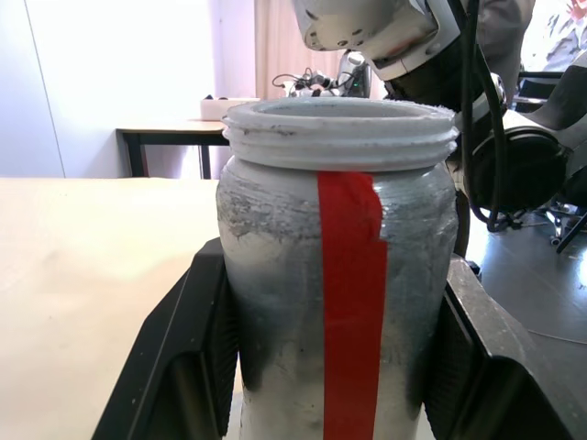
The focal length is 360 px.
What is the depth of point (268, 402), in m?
0.073
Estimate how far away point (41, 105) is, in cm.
88.2
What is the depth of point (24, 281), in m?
0.338
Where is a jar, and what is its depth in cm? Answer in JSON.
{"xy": [288, 141], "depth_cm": 5.7}
